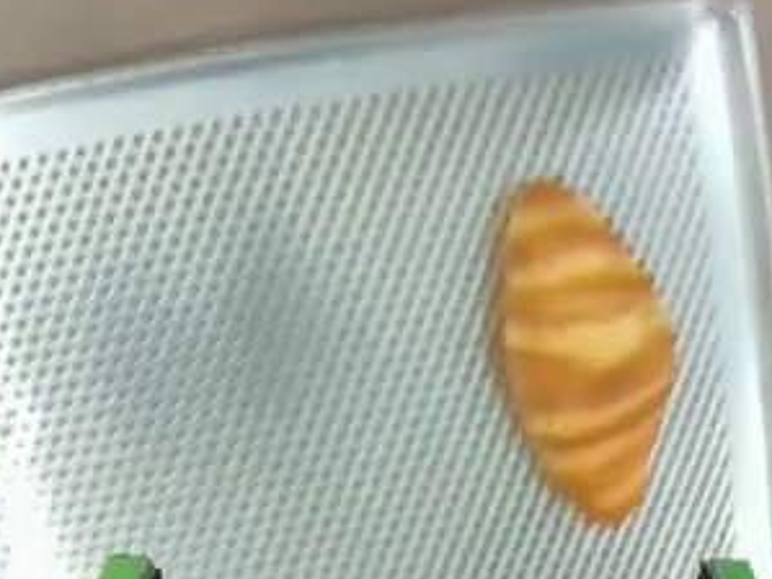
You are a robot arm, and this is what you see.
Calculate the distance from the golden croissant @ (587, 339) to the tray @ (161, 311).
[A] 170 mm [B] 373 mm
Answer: [A] 170 mm
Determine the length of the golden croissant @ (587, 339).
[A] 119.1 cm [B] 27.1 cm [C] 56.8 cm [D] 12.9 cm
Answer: [D] 12.9 cm
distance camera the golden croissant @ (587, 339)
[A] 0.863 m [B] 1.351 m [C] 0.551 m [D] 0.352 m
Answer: [D] 0.352 m
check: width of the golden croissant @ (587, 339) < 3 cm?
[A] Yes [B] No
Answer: [B] No
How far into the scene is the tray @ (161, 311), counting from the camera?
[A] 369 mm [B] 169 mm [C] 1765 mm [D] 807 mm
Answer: [A] 369 mm
